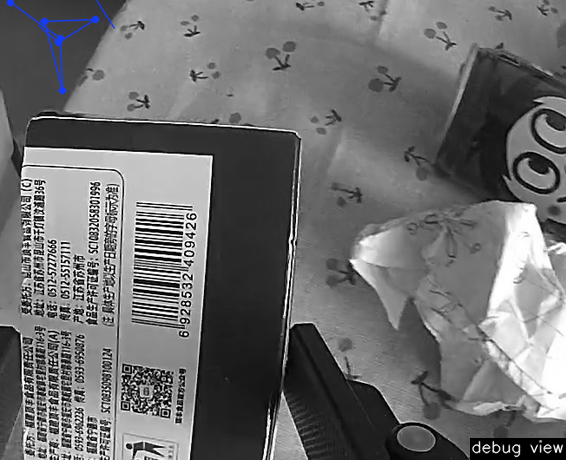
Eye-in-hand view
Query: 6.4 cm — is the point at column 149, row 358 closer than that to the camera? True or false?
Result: false
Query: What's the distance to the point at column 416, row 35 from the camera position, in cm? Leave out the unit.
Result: 22.9
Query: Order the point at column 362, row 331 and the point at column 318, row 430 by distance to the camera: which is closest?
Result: point at column 318, row 430
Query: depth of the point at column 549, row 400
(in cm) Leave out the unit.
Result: 14.0
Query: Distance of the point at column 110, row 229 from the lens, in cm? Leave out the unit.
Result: 10.0
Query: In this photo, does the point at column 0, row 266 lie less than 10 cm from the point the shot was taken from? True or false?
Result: false
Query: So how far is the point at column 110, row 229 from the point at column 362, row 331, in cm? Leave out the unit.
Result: 11.0
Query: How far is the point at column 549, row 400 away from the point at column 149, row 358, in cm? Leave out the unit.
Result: 11.6
